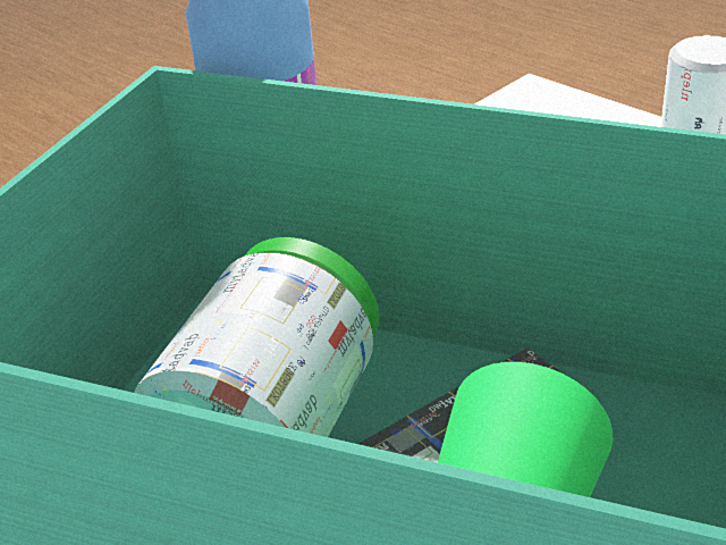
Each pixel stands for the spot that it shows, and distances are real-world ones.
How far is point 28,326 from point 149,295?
0.373 feet

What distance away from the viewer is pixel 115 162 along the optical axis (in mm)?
594

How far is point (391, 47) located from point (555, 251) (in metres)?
2.109

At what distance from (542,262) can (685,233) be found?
0.084 meters

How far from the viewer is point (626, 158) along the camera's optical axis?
1.758 ft

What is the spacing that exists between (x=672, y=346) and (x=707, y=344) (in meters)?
0.020

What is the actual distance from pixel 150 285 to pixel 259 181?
95 mm

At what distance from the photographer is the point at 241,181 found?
643 mm

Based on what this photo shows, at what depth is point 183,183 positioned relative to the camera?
26.06 inches

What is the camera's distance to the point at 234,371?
456 mm

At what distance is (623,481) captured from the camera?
55.2 centimetres

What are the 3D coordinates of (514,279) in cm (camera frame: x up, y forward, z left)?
(-0.4, 60.8, -8.9)

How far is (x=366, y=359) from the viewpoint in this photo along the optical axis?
528 millimetres

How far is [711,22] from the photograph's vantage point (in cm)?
262.7

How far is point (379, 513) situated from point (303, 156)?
0.295 m

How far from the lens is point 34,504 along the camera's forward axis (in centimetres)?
44.8

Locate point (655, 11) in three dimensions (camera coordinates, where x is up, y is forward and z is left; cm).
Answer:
(68.5, 270.2, -76.8)

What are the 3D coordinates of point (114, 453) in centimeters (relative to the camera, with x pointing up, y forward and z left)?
(-7.0, 40.5, 9.6)
